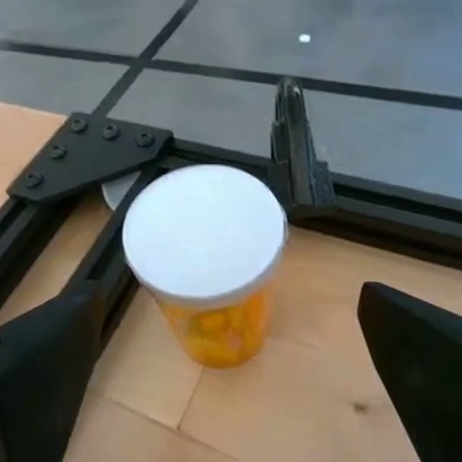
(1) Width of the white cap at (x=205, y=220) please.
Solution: 4.6 centimeters.
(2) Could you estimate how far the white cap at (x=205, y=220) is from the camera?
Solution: 11.9 centimeters.
